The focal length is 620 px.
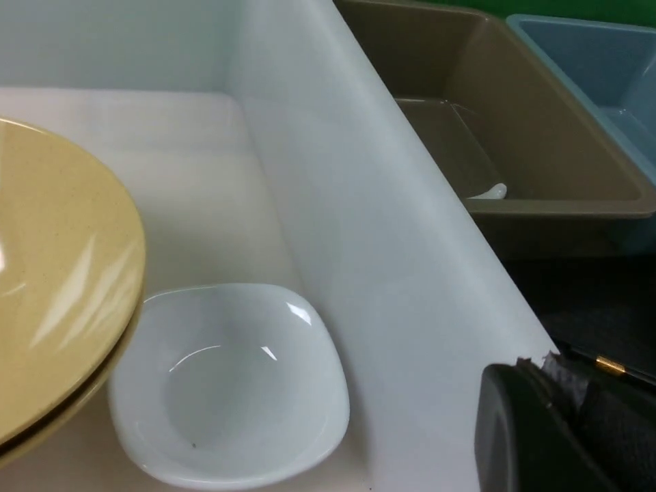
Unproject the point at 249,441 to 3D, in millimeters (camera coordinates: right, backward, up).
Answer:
(-43, -331, -106)

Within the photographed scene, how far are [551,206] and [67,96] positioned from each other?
0.42 meters

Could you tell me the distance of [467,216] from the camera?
0.983 feet

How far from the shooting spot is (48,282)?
1.104 ft

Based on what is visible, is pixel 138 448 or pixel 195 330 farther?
pixel 195 330

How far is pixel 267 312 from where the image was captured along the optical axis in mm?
378

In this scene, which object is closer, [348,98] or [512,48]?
[348,98]

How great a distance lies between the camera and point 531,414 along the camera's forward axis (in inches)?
3.84

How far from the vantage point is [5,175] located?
13.78 inches

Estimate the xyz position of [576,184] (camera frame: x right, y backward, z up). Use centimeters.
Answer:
(20.4, -52.0, 5.0)

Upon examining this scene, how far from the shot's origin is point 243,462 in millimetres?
314

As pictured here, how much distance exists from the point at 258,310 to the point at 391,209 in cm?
11.0

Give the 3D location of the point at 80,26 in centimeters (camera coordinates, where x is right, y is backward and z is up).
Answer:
(-21.4, -53.0, 19.0)

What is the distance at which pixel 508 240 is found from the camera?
46.1cm

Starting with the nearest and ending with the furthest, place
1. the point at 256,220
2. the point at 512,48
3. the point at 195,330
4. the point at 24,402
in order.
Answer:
the point at 24,402 → the point at 195,330 → the point at 256,220 → the point at 512,48

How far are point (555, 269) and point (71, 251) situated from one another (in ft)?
1.23

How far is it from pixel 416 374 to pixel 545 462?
0.22 meters

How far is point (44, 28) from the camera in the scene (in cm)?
52.3

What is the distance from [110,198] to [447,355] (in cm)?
19.5

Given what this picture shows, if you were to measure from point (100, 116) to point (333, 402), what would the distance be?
0.35 m

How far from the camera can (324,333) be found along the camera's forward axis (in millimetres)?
373

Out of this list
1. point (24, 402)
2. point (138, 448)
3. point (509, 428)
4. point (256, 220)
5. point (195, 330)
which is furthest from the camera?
point (256, 220)

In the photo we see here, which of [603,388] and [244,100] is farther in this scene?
[244,100]
